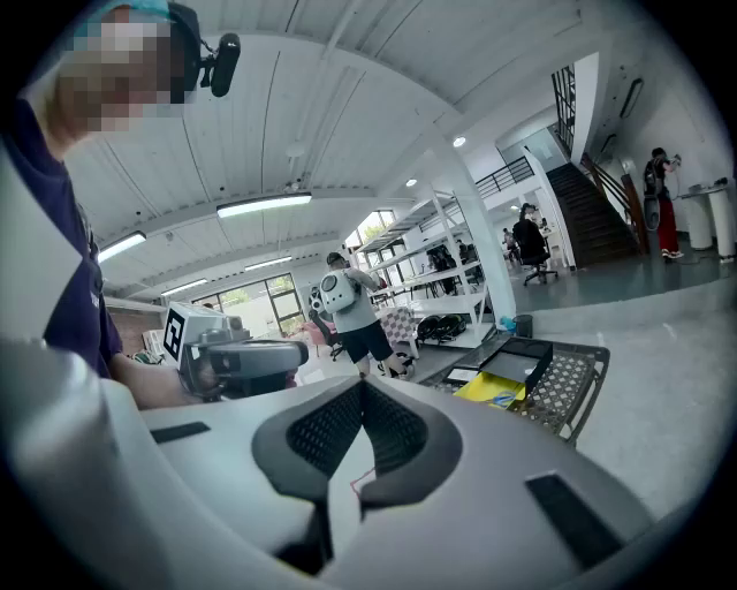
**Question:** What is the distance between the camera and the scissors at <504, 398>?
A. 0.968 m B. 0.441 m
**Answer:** B

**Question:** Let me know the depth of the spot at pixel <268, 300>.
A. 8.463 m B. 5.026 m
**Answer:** B

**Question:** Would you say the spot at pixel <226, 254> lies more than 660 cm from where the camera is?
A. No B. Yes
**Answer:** A

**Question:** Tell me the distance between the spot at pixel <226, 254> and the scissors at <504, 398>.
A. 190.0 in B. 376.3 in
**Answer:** A

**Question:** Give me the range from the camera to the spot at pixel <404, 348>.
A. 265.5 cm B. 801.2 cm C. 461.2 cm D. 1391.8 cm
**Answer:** A

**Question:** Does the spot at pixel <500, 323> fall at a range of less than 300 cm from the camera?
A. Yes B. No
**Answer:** A

